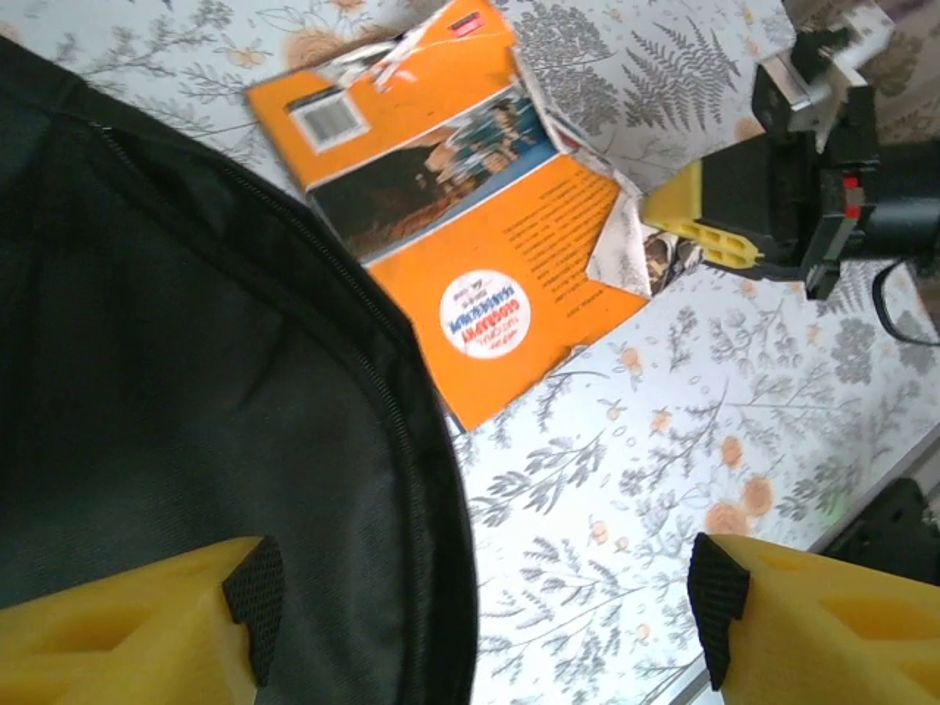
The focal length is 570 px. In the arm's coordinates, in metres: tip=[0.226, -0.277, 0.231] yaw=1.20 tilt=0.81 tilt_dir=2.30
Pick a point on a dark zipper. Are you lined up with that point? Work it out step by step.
Dark zipper: pixel (416, 507)
Spot straight below the gripper: (323, 528)
Error right in the picture ≈ 0.036 m
Error up in the picture ≈ 0.007 m
Picture right, in the arm's axes = (cos(yaw), sin(yaw)) = (cos(1.20), sin(1.20)) = (0.362, 0.932)
Picture up, in the arm's axes = (-sin(yaw), cos(yaw)) = (-0.932, 0.362)
Move = error right · picture right + error up · picture up = 0.036 · (0.362, 0.932) + 0.007 · (-0.932, 0.362) = (0.007, 0.036) m
Goal = tip + move = (0.226, -0.277) + (0.007, 0.036) = (0.233, -0.241) m
Length of the move = √(0.007² + 0.036²) = 0.037 m
Lined up (within 0.02 m)? 0.037 ≥ 0.02, so no
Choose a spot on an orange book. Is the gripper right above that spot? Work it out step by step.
Orange book: pixel (422, 154)
Spot straight below the gripper: (323, 528)
Error right in the picture ≈ 0.051 m
Error up in the picture ≈ 0.201 m
Picture right, in the arm's axes = (cos(yaw), sin(yaw)) = (cos(1.20), sin(1.20)) = (0.362, 0.932)
Picture up, in the arm's axes = (-sin(yaw), cos(yaw)) = (-0.932, 0.362)
Move = error right · picture right + error up · picture up = 0.051 · (0.362, 0.932) + 0.201 · (-0.932, 0.362) = (-0.169, 0.120) m
Goal = tip + move = (0.226, -0.277) + (-0.169, 0.120) = (0.057, -0.157) m
Length of the move = √((-0.169)² + 0.120²) = 0.207 m
Lined up (within 0.02 m)? 0.207 ≥ 0.02, so no
